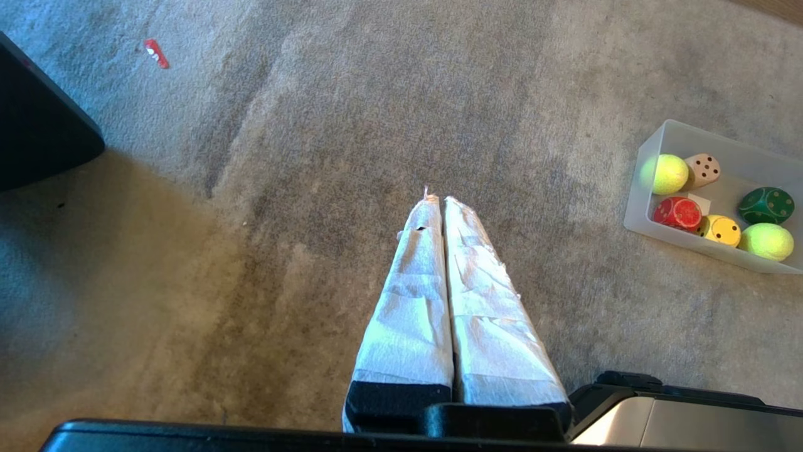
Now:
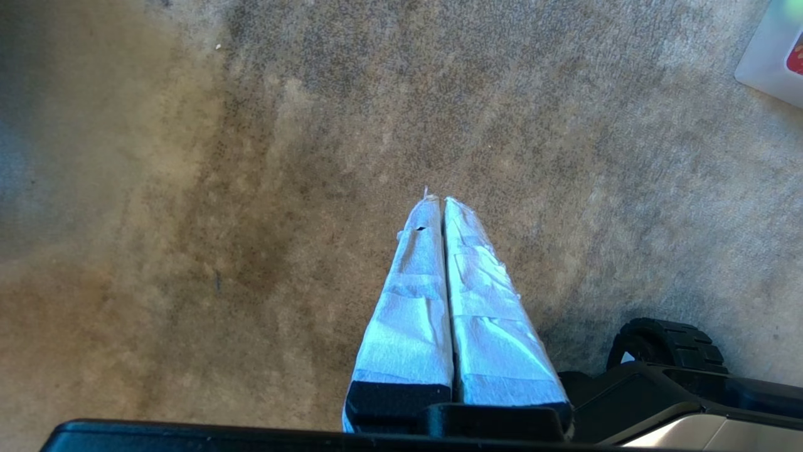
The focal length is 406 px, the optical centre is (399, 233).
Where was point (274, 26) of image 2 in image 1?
[287, 208]
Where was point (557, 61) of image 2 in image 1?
[495, 222]
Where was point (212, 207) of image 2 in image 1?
[227, 349]
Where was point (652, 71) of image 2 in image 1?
[565, 225]
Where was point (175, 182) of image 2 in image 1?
[197, 329]
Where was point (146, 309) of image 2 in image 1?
out of view
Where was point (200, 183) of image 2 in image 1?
[218, 329]
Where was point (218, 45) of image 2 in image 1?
[244, 222]
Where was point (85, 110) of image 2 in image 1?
[132, 274]
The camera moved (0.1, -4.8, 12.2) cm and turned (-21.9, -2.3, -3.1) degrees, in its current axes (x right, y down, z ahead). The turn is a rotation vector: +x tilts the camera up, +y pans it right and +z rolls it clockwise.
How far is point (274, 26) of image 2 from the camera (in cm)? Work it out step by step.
Match in image 1: (287, 208)
Lens distortion: small
Corrected for the turn = (287, 208) rotated by (21.9, 2.3, 3.1) degrees = (300, 35)
Shift in x = 300 - 274 = 26 px
Pixels from centre = 300 - 399 = -99 px
Depth = (focal length * move right - pixels from centre * move ahead) / shift = (406 * 0.1 - (-99) * 12.2) / 26 = (40.6 - (-1207.8)) / 26 = 1248.4 / 26 = 48.0 cm
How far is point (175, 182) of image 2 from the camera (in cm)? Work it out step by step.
Match in image 1: (197, 329)
Lens distortion: small
Corrected for the turn = (197, 329) rotated by (21.9, 2.3, 3.1) degrees = (219, 161)
Shift in x = 219 - 175 = 44 px
Pixels from centre = 219 - 399 = -180 px
Depth = (focal length * move right - pixels from centre * move ahead) / shift = (406 * 0.1 - (-180) * 12.2) / 44 = (40.6 - (-2196)) / 44 = 2236.6 / 44 = 50.8 cm
